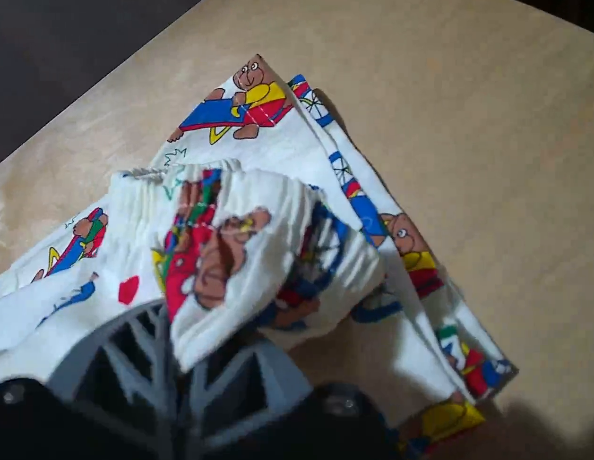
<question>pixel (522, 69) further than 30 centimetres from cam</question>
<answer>no</answer>
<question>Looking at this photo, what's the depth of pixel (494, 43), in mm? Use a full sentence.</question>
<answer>The camera sees pixel (494, 43) at a depth of 210 millimetres.</answer>
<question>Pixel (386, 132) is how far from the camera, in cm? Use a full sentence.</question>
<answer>Measured from the camera, pixel (386, 132) is 20.9 centimetres away.</answer>
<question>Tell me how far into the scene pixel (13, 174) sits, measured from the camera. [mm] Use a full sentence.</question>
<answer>Seen from the camera, pixel (13, 174) lies at a depth of 345 millimetres.</answer>
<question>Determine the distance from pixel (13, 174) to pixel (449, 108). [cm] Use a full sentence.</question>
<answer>The distance of pixel (13, 174) from pixel (449, 108) is about 33.3 centimetres.</answer>
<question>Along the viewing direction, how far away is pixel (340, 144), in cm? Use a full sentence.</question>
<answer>Seen from the camera, pixel (340, 144) lies at a depth of 20.8 centimetres.</answer>
